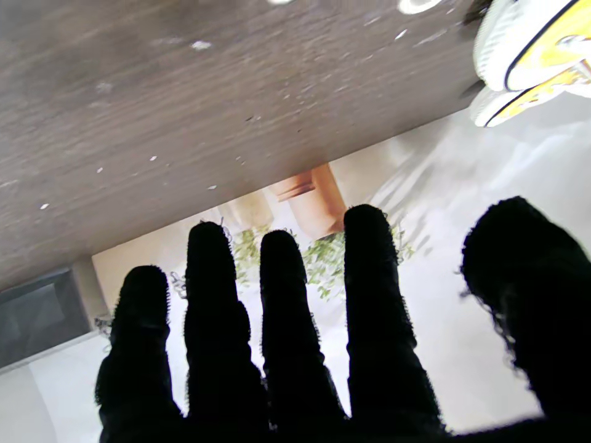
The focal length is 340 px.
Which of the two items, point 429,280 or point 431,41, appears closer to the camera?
point 431,41

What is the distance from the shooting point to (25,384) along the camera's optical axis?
1.567ft

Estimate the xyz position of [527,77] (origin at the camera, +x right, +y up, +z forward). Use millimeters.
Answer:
(141, 88, 215)

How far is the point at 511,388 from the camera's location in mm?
550

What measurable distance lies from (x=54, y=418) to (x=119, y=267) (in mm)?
242

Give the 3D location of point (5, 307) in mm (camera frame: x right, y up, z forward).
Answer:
(-441, -131, 478)

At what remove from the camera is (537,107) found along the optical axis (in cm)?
57.3

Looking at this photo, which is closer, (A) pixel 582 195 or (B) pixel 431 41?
(B) pixel 431 41

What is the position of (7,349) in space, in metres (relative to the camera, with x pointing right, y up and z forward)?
(-0.439, -0.195, 0.477)

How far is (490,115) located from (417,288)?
283mm

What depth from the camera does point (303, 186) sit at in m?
0.540

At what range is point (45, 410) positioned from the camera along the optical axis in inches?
18.63

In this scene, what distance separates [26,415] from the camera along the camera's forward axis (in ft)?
1.544

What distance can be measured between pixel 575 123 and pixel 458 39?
0.467 metres

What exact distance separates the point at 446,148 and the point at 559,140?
0.588 feet

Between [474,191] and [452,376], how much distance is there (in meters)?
0.299

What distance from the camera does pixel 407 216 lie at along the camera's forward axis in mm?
561

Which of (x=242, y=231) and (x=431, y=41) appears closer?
(x=431, y=41)

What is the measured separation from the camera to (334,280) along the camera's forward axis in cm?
54.6

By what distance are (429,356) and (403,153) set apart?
0.329 m

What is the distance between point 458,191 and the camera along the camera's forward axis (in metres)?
0.563
